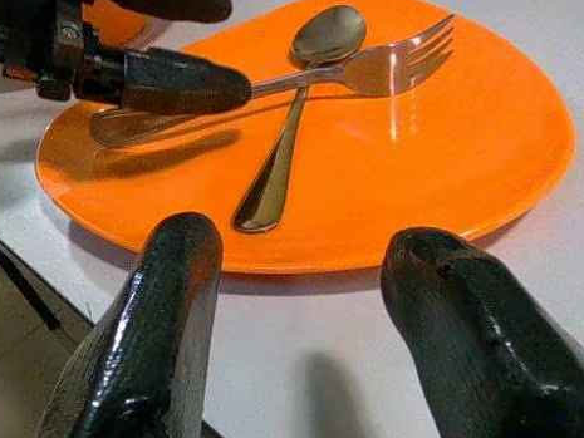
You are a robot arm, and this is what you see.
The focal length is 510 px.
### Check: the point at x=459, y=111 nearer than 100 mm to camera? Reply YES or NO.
NO

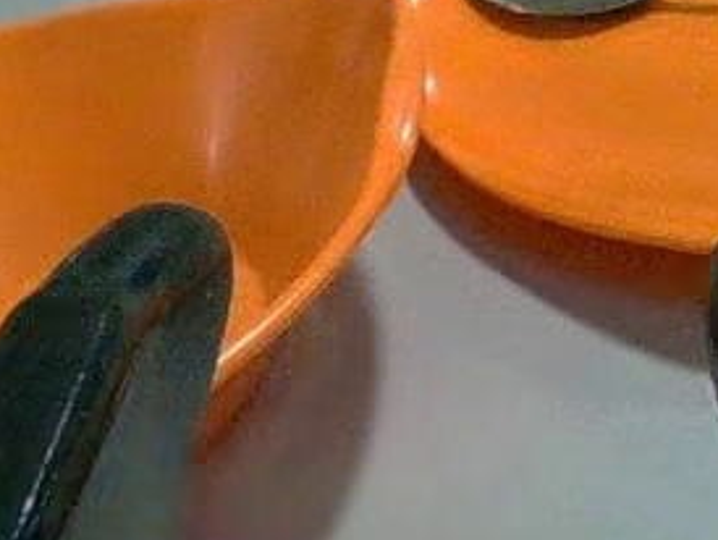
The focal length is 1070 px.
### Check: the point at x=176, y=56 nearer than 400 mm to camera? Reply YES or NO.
YES

